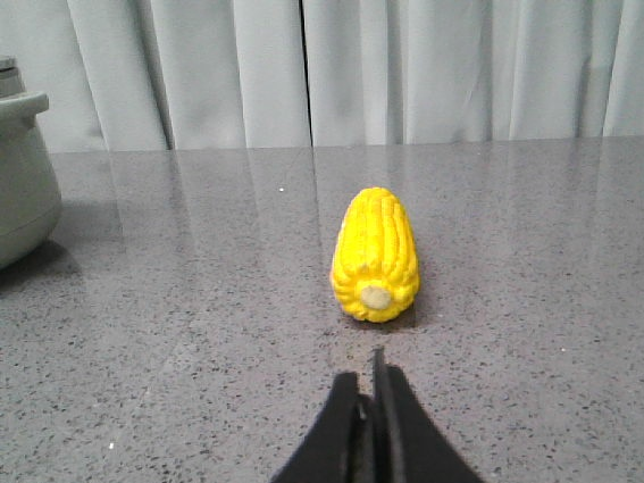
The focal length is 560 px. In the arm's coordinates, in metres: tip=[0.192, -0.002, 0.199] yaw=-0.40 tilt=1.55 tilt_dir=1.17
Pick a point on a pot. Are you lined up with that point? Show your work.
Pot: pixel (23, 171)
Spot straight below the gripper: below the picture
Error right in the picture ≈ -0.237 m
Error up in the picture ≈ 0.288 m
Picture right, in the arm's axes = (cos(yaw), sin(yaw)) = (cos(-0.40), sin(-0.40)) = (0.921, -0.389)
Picture up, in the arm's axes = (-sin(yaw), cos(yaw)) = (0.389, 0.921)
Move = error right × picture right + error up × picture up = -0.237 × (0.921, -0.389) + 0.288 × (0.389, 0.921) = (-0.106, 0.357) m
Goal = tip + move = (0.192, -0.002) + (-0.106, 0.357) = (0.086, 0.355) m
Distance to move = √((-0.106)² + 0.357²) = 0.372 m
Lined up (within 0.02 m)? 0.372 ≥ 0.02, so no
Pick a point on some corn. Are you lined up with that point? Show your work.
Corn: pixel (375, 256)
Spot straight below the gripper: below the picture
Error right in the picture ≈ 0.003 m
Error up in the picture ≈ 0.189 m
Picture right, in the arm's axes = (cos(yaw), sin(yaw)) = (cos(-0.40), sin(-0.40)) = (0.921, -0.389)
Picture up, in the arm's axes = (-sin(yaw), cos(yaw)) = (0.389, 0.921)
Move = error right × picture right + error up × picture up = 0.003 × (0.921, -0.389) + 0.189 × (0.389, 0.921) = (0.076, 0.173) m
Goal = tip + move = (0.192, -0.002) + (0.076, 0.173) = (0.268, 0.171) m
Distance to move = √(0.076² + 0.173²) = 0.189 m
Lined up (within 0.02 m)? 0.189 ≥ 0.02, so no
